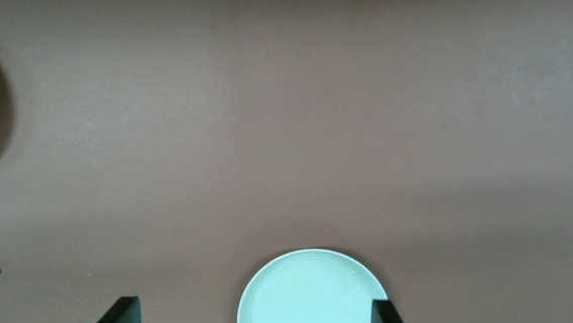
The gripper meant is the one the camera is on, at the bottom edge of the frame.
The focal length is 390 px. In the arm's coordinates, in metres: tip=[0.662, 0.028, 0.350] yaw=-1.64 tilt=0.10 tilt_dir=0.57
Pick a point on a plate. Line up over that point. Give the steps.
Plate: pixel (304, 310)
Going straight down, the gripper lands at: (291, 201)
Error right in the image: about 0.017 m
Error up in the image: about -0.144 m
Image right, in the arm's axes = (cos(yaw), sin(yaw)) = (cos(-1.64), sin(-1.64)) = (-0.069, -0.998)
Image up, in the arm's axes = (-sin(yaw), cos(yaw)) = (0.998, -0.069)
Move = error right * image right + error up * image up = 0.017 * (-0.069, -0.998) + (-0.144) * (0.998, -0.069) = (-0.145, -0.007) m
New position = tip + move = (0.662, 0.028) + (-0.145, -0.007) = (0.517, 0.021) m
Distance to move = sqrt((-0.145)^2 + (-0.007)^2) = 0.145 m
Lined up already (within 0.02 m)? 0.145 >= 0.02, so no
